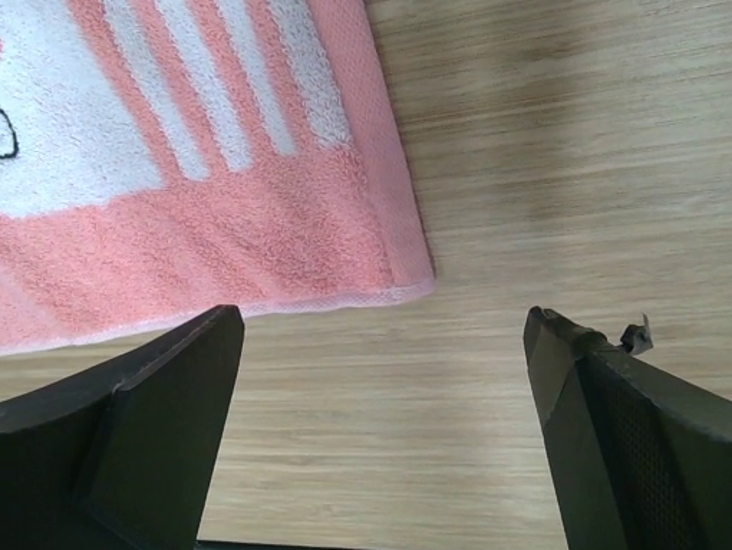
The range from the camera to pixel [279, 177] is 18 cm.
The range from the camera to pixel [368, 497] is 26 cm.
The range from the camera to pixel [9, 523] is 6 cm.
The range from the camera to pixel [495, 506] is 24 cm.
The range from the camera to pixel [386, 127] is 16 cm.
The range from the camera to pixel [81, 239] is 22 cm.
